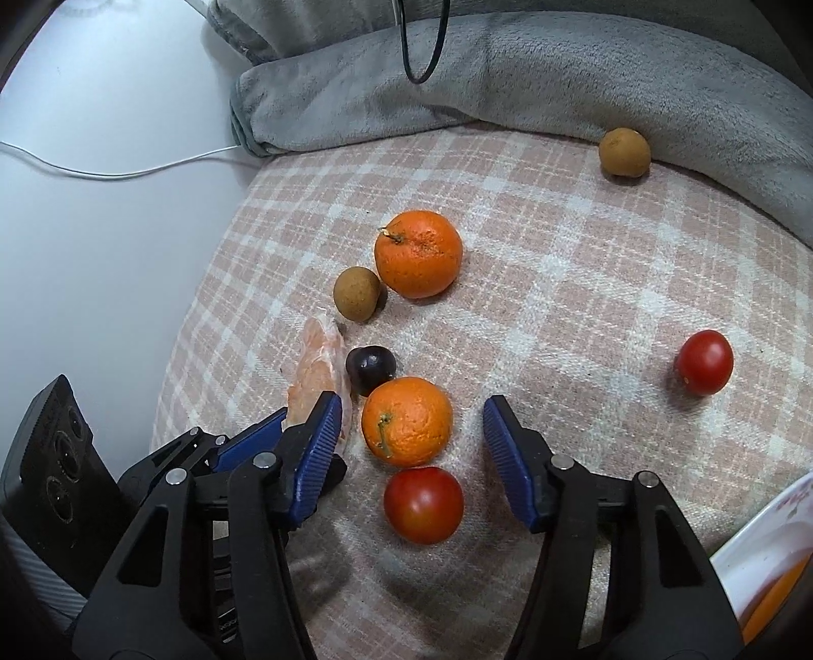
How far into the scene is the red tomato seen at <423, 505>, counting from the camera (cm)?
9.7 centimetres
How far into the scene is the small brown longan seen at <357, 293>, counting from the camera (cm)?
15.1 centimetres
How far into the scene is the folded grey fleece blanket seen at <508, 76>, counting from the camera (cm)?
12.4 centimetres
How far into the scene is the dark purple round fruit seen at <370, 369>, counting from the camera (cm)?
13.4 centimetres
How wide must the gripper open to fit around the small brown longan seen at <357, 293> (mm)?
24 millimetres
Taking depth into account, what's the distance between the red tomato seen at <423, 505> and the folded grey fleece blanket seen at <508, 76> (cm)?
20.4 centimetres
